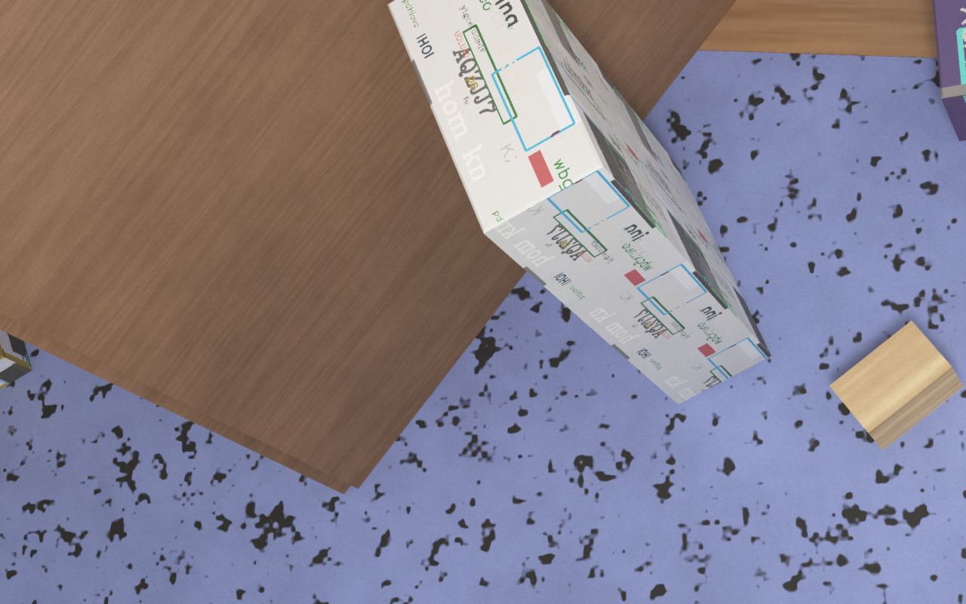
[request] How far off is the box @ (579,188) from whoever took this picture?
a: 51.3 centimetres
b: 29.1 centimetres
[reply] a
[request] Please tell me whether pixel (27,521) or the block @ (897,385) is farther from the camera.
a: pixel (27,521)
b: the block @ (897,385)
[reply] a
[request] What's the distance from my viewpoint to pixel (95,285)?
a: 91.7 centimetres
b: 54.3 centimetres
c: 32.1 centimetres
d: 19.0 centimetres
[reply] b
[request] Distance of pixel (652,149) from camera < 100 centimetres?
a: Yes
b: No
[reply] a
